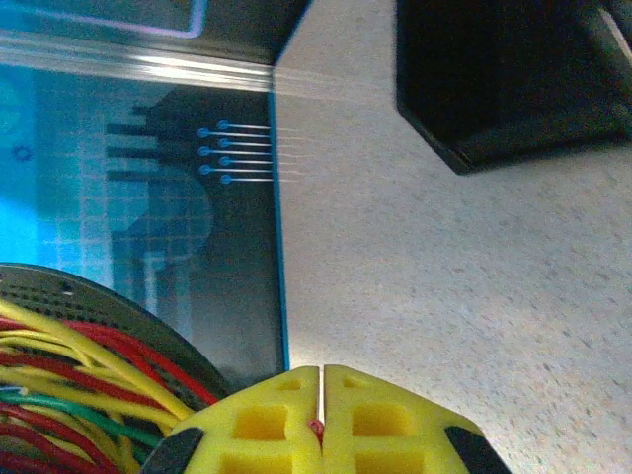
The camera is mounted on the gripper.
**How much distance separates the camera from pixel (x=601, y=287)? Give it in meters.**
0.202 meters

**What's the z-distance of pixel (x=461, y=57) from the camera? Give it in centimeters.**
23.6 centimeters

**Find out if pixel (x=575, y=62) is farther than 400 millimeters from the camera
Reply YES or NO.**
NO

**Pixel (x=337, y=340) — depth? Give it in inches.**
20.2 inches

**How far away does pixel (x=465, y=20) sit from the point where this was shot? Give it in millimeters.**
234 millimeters

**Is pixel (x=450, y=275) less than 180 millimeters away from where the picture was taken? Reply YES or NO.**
NO

